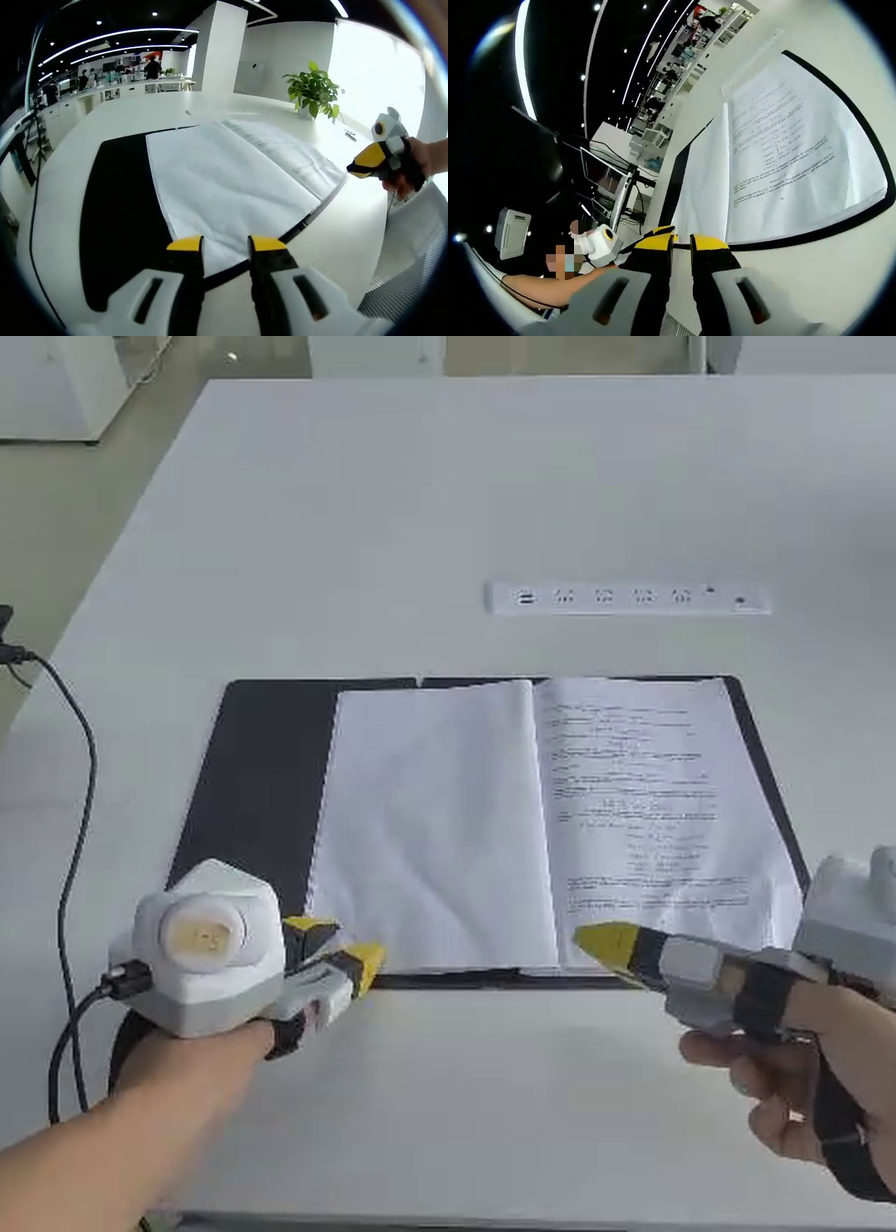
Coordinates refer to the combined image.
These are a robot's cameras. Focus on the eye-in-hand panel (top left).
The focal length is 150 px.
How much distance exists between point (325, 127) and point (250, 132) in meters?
0.694

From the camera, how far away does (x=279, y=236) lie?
0.136 m

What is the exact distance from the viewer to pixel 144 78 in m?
3.376

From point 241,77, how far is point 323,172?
3704 millimetres

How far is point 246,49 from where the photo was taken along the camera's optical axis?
9.527ft

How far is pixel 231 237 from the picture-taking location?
0.133 meters

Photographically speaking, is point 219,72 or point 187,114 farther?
point 219,72

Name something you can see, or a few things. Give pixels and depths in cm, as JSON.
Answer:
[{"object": "potted plant", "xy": [314, 89], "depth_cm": 63.7}]

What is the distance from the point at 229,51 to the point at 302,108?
2457 mm

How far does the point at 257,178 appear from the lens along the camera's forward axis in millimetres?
205

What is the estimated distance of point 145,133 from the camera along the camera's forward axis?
30.0 cm

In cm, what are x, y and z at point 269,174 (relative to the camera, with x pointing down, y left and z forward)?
(1.0, -6.7, 21.5)

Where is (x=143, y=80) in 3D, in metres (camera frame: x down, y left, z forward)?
(-1.675, 1.556, 2.193)

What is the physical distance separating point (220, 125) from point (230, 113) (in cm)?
17.5

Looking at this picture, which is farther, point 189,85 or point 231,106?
point 189,85

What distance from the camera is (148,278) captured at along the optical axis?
0.048 m

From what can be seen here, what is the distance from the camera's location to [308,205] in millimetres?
170
